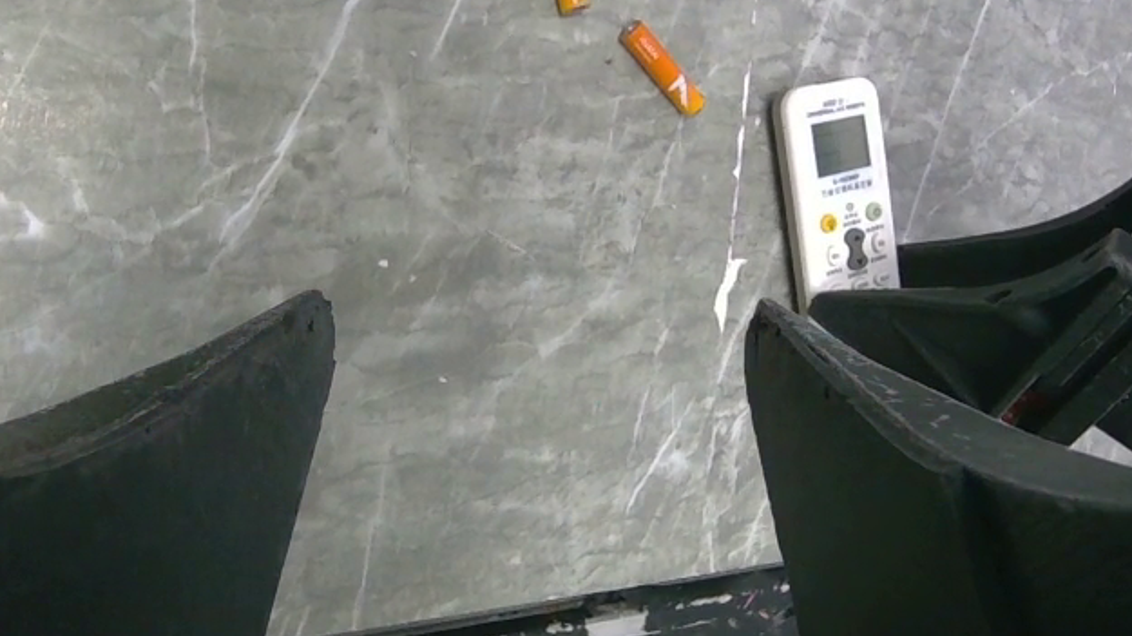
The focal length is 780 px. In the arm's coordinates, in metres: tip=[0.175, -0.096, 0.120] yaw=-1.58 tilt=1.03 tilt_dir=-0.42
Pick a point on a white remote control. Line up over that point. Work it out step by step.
White remote control: at (835, 185)
Where the gripper would land: (346, 276)
Gap right in the image ~ 0.206 m
Gap up in the image ~ 0.037 m
Image right, in the arm's axes = (cos(yaw), sin(yaw)) = (cos(-1.58), sin(-1.58)) = (-0.009, -1.000)
Image up, in the arm's axes = (-sin(yaw), cos(yaw)) = (1.000, -0.009)
Move = gap right * image right + gap up * image up = 0.206 * (-0.009, -1.000) + 0.037 * (1.000, -0.009) = (0.035, -0.206) m
Target = tip + move = (0.175, -0.096) + (0.035, -0.206) = (0.210, -0.302) m
Length of the move = sqrt(0.035**2 + (-0.206)**2) = 0.209 m
Lined up before the move (within 0.02 m)? 0.209 >= 0.02, so no
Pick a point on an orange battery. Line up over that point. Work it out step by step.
Orange battery: at (638, 40)
Where the gripper would land: (346, 276)
Gap right in the image ~ 0.104 m
Gap up in the image ~ 0.087 m
Image right, in the arm's axes = (cos(yaw), sin(yaw)) = (cos(-1.58), sin(-1.58)) = (-0.009, -1.000)
Image up, in the arm's axes = (-sin(yaw), cos(yaw)) = (1.000, -0.009)
Move = gap right * image right + gap up * image up = 0.104 * (-0.009, -1.000) + 0.087 * (1.000, -0.009) = (0.086, -0.105) m
Target = tip + move = (0.175, -0.096) + (0.086, -0.105) = (0.261, -0.201) m
Length of the move = sqrt(0.086**2 + (-0.105)**2) = 0.136 m
Lined up before the move (within 0.02 m)? 0.136 >= 0.02, so no
